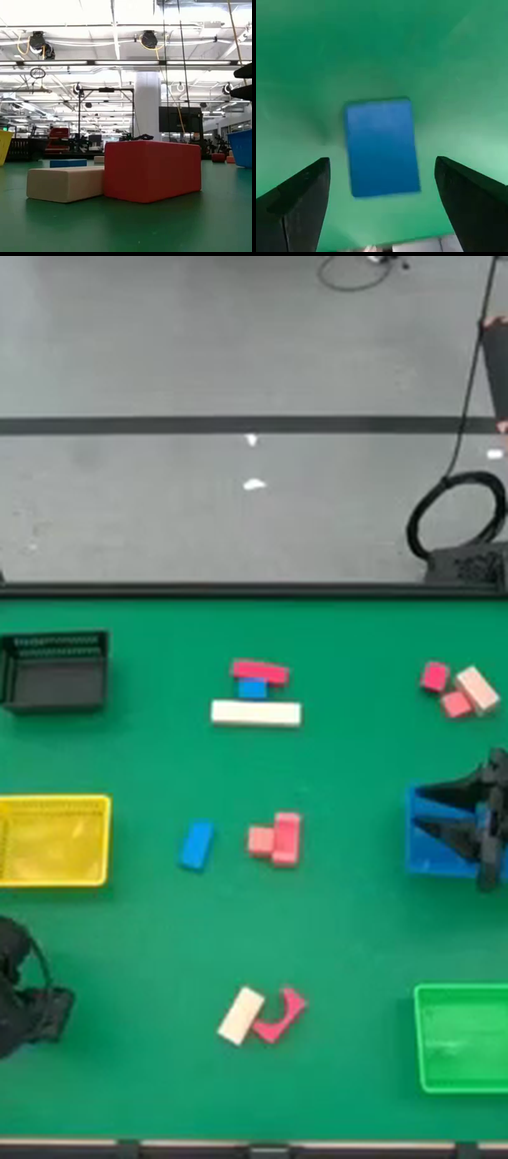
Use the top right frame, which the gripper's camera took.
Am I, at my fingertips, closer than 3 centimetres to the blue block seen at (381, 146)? yes
